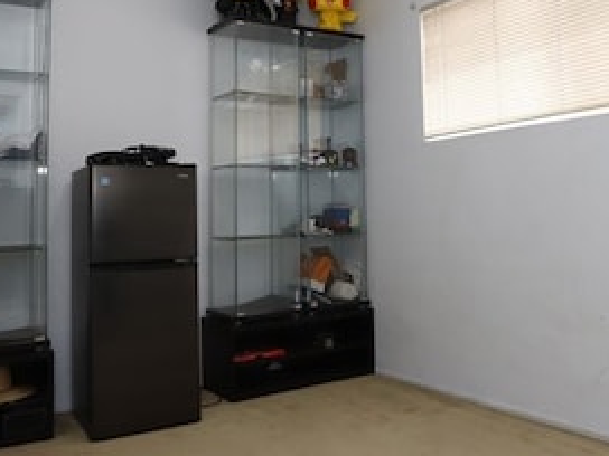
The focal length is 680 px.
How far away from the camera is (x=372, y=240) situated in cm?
430

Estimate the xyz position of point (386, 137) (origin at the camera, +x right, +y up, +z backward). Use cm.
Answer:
(52, 57, -413)

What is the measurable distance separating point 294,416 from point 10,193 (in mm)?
1777

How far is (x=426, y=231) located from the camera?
12.6 feet

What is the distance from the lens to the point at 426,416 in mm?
3355

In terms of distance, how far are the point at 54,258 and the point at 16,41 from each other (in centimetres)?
115

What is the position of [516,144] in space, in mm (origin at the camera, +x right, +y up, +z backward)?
(1048, 417, -3232)

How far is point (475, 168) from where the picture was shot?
11.4ft

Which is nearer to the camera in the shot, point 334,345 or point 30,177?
point 30,177

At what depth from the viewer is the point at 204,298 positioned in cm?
415

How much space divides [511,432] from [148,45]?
285 centimetres

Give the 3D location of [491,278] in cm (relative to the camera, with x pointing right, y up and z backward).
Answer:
(96, -25, -342)

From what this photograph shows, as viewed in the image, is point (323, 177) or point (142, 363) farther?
point (323, 177)

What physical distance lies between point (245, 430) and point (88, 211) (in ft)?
4.14

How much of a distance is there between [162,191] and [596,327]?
83.5 inches

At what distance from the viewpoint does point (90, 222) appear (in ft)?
10.8

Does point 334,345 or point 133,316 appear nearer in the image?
point 133,316

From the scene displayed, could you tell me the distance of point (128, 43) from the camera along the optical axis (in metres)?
3.93

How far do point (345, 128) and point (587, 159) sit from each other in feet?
5.98

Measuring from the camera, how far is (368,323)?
4276 mm

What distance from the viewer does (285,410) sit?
11.8 feet
